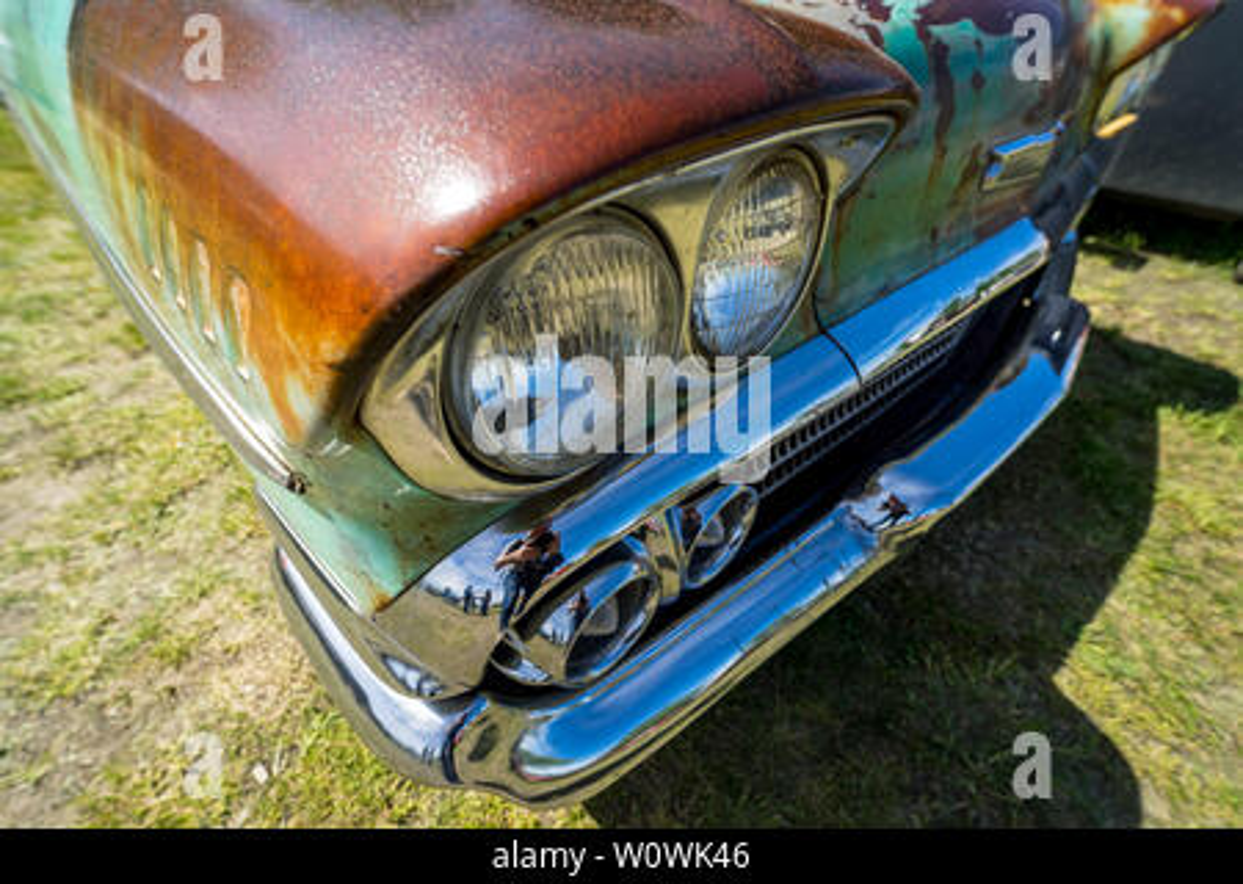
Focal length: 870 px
**Of the chrome bumper and the chrome headlight bezel at pixel [672, 225], which one is farther from the camera?**
chrome bumper

**Of the dual headlight at pixel [611, 316] and the surface at [382, 178], which one is farther from the camera?**
dual headlight at pixel [611, 316]

**Of the surface at [238, 23] and the surface at [407, 366], which one is farther from the camera?**
surface at [238, 23]

**What's the z-distance of the headlight glass lens at pixel [559, 341] from the camera? I need it in centimeters. Digits only.**
49.5

**What distance is there between the chrome headlight bezel at pixel [672, 225] and the chrome bumper at pixel [711, 631]? I need it in centimeters. Digits only.**
34.0

**Not the pixel distance, the real one: how far is the surface at [564, 92] from the surface at [382, 178]? I need it in centimeters. Digits only.**
10.4

**From where this photo was taken, how far away is the surface at [564, 92]? I need it in centimeters. Digits only.**
44.9

